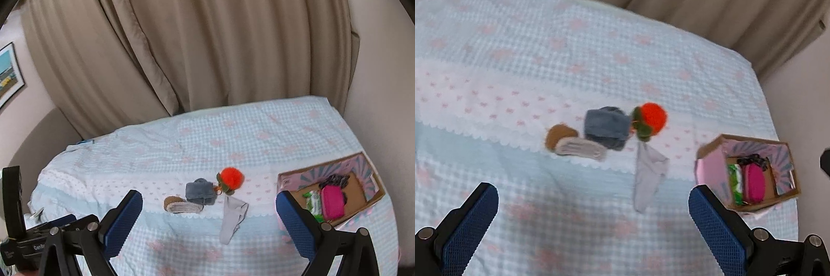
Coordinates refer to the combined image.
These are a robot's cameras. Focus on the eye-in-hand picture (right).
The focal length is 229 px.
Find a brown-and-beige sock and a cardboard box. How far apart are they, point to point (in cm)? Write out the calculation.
Brown-and-beige sock: at (569, 143), depth ≈ 42.1 cm
Cardboard box: at (786, 160), depth ≈ 49.2 cm
Difference in the image plane ≈ 62.1 cm
Depth difference = 49.2 - 42.1 = 7.1 cm
Straight-line distance = √(difference in the image plane² + depth difference²) = √(62.1² + 7.1²) = 62.5 cm
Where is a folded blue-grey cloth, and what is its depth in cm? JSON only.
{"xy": [606, 127], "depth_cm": 44.4}
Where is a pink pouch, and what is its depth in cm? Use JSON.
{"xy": [754, 182], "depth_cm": 45.8}
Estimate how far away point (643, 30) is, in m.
0.652
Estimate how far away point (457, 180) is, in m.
0.341
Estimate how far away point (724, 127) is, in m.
0.562
